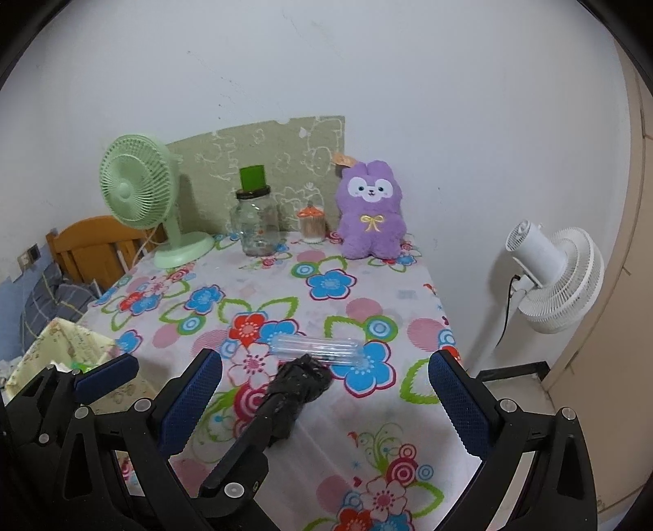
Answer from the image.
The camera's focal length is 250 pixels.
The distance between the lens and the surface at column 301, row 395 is 22 centimetres.
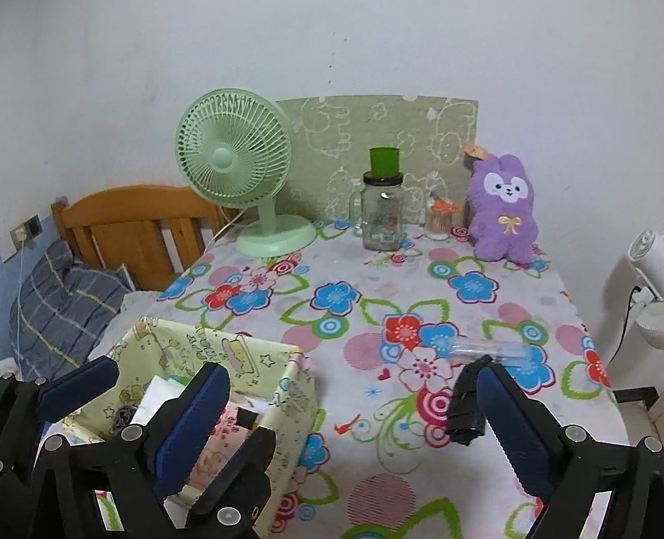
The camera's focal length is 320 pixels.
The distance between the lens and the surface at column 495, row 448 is 24 centimetres.
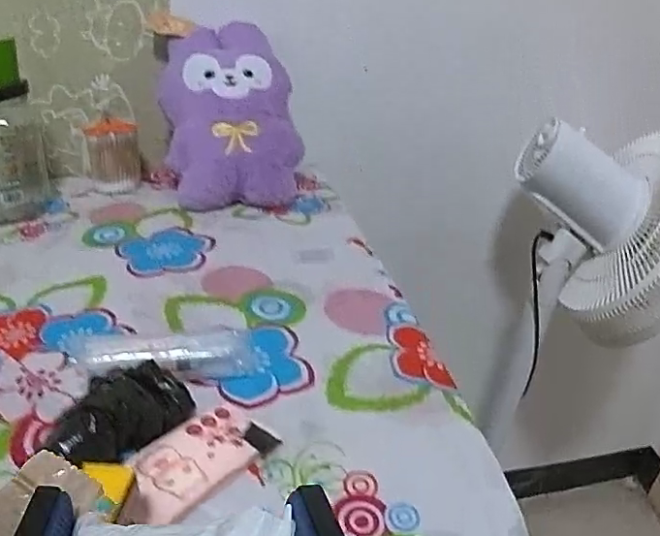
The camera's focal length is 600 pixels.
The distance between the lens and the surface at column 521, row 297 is 93 centimetres.
